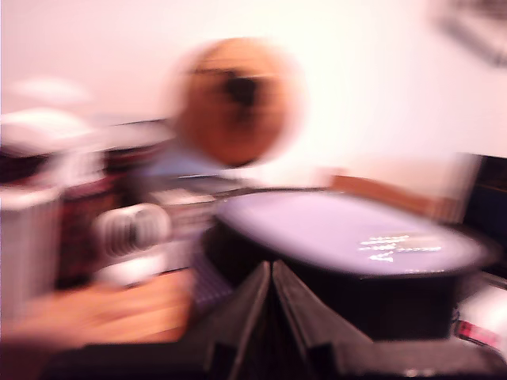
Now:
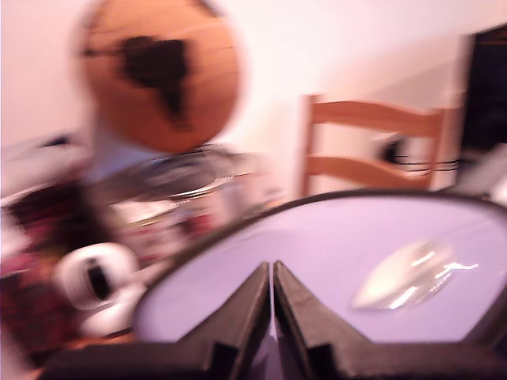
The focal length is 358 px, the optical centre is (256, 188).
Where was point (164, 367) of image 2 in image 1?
on the gripper
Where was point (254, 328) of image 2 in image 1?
on the gripper
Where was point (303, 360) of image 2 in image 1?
on the gripper
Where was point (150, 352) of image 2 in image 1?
on the gripper
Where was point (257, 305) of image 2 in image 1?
on the gripper
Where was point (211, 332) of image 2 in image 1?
on the gripper
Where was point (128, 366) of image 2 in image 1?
on the gripper
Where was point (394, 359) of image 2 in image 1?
on the gripper
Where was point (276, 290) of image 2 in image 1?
on the gripper
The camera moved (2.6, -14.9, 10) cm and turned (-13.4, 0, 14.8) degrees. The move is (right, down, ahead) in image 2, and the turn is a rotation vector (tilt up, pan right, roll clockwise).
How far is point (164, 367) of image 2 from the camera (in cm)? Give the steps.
In image 1: it moves with the camera, so can't triangulate
Depth: about 5.3 cm
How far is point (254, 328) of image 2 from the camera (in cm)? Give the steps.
In image 1: it moves with the camera, so can't triangulate
Depth: about 9.1 cm
